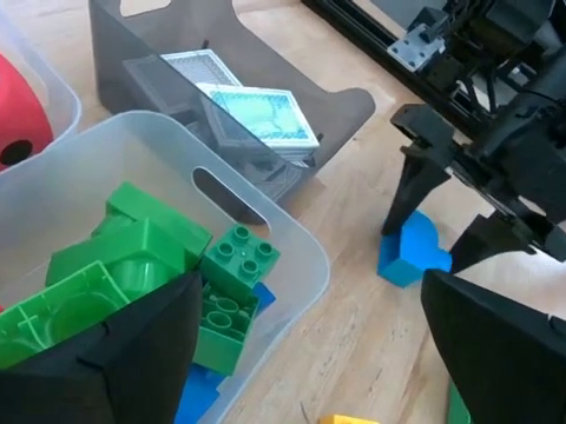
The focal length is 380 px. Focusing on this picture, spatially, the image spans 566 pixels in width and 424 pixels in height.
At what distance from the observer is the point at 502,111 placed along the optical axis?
1.006ft

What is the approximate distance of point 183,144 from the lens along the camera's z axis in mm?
214

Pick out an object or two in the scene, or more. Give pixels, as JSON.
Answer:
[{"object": "clear tub", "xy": [290, 240]}]

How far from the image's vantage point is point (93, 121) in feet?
0.96

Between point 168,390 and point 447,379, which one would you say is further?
point 447,379

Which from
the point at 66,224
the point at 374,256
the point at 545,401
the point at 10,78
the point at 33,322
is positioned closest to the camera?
the point at 545,401

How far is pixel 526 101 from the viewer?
292mm

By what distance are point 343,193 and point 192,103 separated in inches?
6.83

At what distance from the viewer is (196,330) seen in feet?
0.32

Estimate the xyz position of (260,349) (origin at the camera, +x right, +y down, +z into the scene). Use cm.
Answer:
(-1.2, 7.1, 19.6)

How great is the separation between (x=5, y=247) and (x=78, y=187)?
0.04 meters

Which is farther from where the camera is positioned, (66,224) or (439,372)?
(439,372)

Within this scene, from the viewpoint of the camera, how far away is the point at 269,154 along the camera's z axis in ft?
0.79

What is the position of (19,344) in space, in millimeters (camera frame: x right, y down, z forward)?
(-96, 48, 136)

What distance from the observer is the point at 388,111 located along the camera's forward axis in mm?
488

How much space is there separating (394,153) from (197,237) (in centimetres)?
28.8

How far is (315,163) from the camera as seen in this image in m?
0.32
